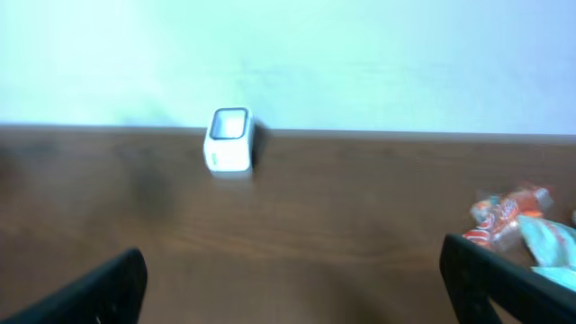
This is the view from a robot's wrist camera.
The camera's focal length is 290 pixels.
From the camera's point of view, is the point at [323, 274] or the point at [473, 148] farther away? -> the point at [473, 148]
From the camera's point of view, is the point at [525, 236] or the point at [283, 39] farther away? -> the point at [283, 39]
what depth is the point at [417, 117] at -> roughly 24.6 inches
